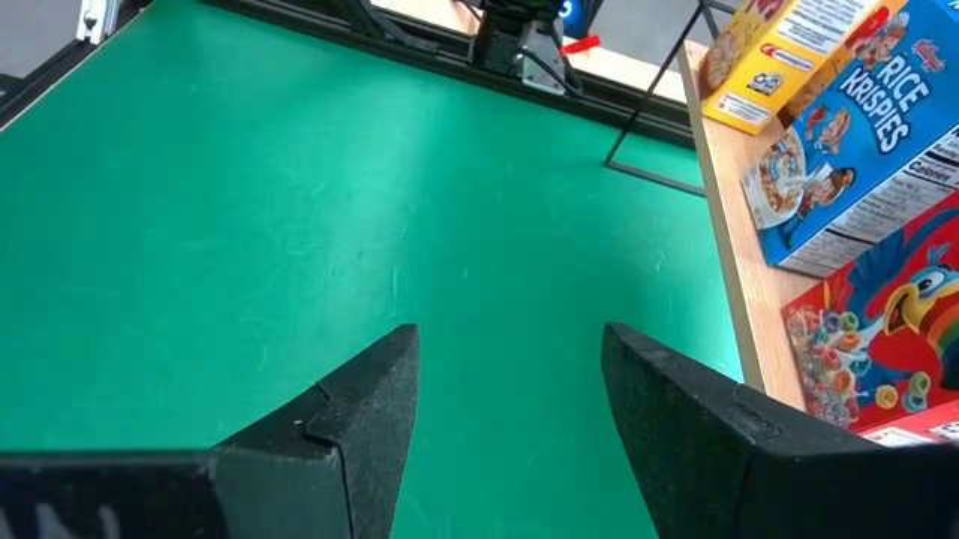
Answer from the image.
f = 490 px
What lateral direction should the gripper take to approach the shelf board @ (764, 286)? right
Sideways direction to move the gripper away from the red box @ (874, 321)? left
Which side should the blue cereal box @ (857, 169) be moved toward, right or left in this photo, to come in line with the gripper? left
Judging by the image, which way, down or up, should the blue cereal box @ (857, 169) go to reach the red box @ (874, 321)? down
